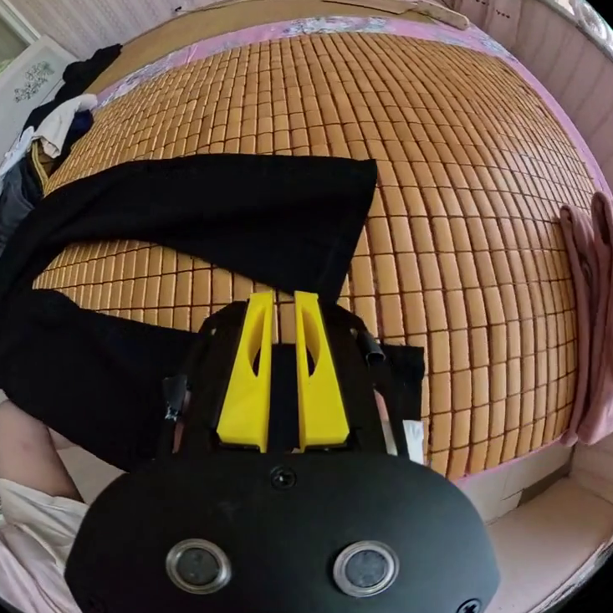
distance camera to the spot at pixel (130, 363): 0.249 metres
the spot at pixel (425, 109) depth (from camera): 0.279 metres
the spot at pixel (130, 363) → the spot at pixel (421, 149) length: 0.498 metres
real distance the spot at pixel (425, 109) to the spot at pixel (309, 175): 0.259 metres
